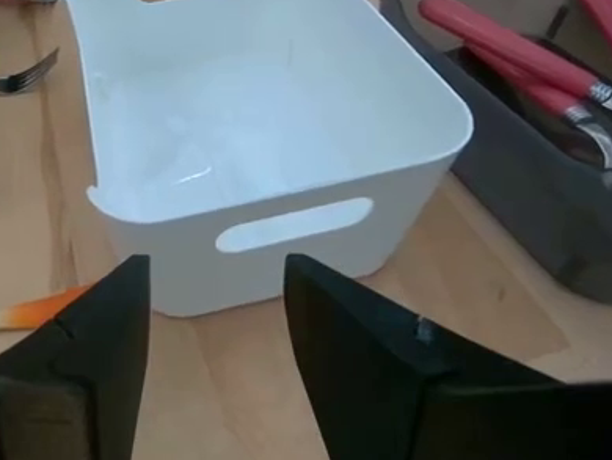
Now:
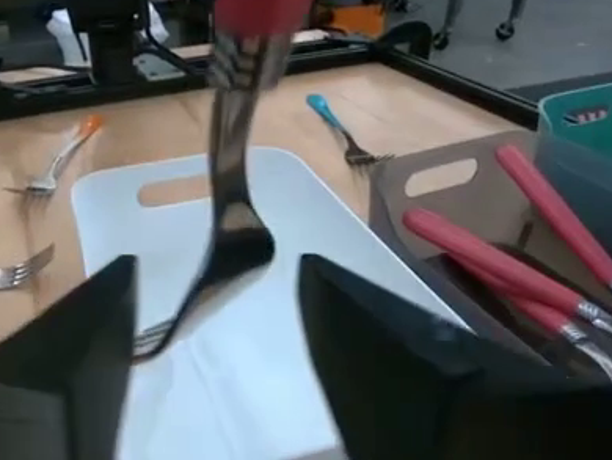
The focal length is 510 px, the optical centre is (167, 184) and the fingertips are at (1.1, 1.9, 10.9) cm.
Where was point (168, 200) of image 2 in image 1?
out of view
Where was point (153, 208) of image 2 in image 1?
[154, 2]
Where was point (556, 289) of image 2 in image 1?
[573, 73]
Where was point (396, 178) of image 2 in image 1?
out of view
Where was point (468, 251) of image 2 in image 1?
[487, 39]
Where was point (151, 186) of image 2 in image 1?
out of view
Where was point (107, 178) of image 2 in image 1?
out of view
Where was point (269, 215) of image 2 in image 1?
[277, 5]
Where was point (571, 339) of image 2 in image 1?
[574, 119]
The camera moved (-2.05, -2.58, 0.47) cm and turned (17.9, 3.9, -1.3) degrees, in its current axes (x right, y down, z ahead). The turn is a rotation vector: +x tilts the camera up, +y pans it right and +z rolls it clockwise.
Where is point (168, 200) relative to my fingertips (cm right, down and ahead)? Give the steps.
In image 1: out of view, so can't triangulate
Estimated depth ≈ 33.2 cm
Right of the camera = (x - centre x) * depth / focal length = (168 - 167) * 33.2 / 510 = 0.1 cm
Down from the camera = (y - centre y) * depth / focal length = (200 - 184) * 33.2 / 510 = 1.0 cm
From the fingertips = (right, down, depth) - fingertips = (0.1, 1.0, 33.2) - (1.1, 1.9, 10.9) = (-1.0, -0.9, 22.3) cm
Between the fingers? no
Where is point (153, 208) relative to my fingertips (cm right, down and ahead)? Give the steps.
In image 1: (154, 2)
Lens distortion: small
Without the rotation = (154, 2) rotated by (-17.9, -3.9, 1.3) degrees = (123, 168)
Parallax in y = 168 - 208 = -40 px
Pixels from centre = 168 - 184 = -16 px
Depth = (focal length * move down - pixels from centre * move ahead) / parallax = (510 * (-2.58) - (-16) * 0.47) / (-40) = (-1315.8 - (-7.52)) / (-40) = -1308.28 / (-40) = 32.7 cm
Right of the camera = (x - centre x) * depth / focal length = (153 - 167) * 32.7 / 510 = -0.9 cm
Down from the camera = (y - centre y) * depth / focal length = (208 - 184) * 32.7 / 510 = 1.5 cm
From the fingertips = (right, down, depth) - fingertips = (-0.9, 1.5, 32.7) - (1.1, 1.9, 10.9) = (-2.0, -0.4, 21.8) cm
Between the fingers? no
